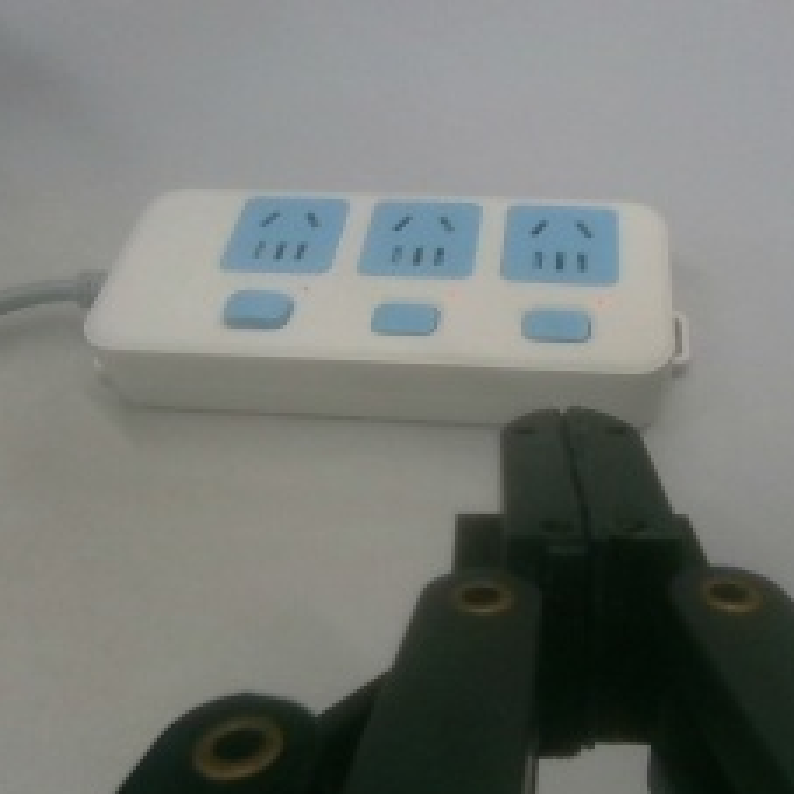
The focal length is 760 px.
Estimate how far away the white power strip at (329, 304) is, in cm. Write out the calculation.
Real span ~ 16.5 cm
Edges: (100, 297), (677, 317)
Span in pixels = sqrt((677 - 100)**2 + (317 - 297)**2) = 577 px
Depth = focal length * real span / span in pixels = 760 * 16.5 / 577 = 21.7 cm
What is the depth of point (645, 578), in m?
0.08
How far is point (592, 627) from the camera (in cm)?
8.2
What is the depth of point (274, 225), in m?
0.23
